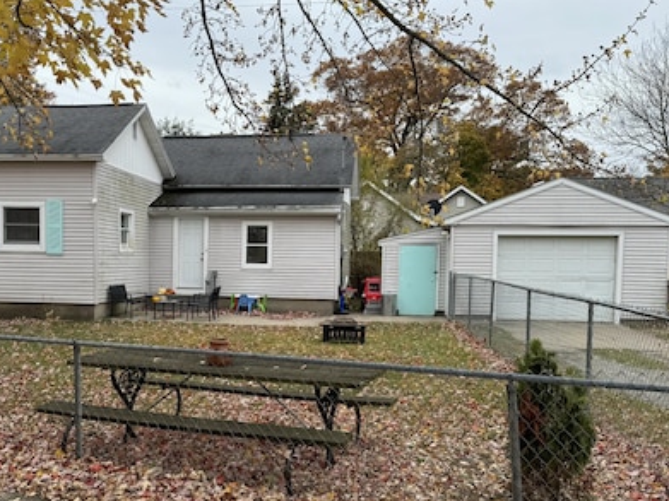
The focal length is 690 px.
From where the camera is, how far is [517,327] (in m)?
10.9

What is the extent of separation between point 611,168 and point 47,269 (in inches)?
553

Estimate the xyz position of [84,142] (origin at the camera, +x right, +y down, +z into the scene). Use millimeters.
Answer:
(-5800, -2500, 15652)

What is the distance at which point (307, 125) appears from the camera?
7.46 m

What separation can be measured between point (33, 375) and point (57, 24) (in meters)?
5.92

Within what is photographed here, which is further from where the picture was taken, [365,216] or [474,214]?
[365,216]

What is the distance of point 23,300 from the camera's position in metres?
15.5

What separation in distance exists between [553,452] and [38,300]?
13796 mm

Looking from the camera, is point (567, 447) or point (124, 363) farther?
point (124, 363)

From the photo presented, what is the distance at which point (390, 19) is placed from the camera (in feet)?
17.0

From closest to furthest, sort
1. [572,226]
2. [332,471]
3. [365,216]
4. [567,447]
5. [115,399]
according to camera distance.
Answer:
[567,447]
[332,471]
[115,399]
[572,226]
[365,216]

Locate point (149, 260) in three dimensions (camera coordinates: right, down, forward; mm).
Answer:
(-5248, 291, 19118)

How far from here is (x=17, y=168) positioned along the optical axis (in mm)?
15479

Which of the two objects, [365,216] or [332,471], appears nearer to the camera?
[332,471]

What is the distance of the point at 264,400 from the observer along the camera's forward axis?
26.5ft

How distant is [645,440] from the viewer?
21.6 ft

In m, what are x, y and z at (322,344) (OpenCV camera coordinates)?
(-0.24, 1.76, 12.77)

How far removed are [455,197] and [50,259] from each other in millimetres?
16182

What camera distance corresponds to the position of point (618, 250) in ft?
57.4

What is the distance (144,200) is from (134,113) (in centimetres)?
257

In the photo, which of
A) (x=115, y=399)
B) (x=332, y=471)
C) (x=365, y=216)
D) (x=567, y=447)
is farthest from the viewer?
(x=365, y=216)

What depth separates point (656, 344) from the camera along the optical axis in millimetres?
8244

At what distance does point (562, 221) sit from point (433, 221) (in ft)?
44.5
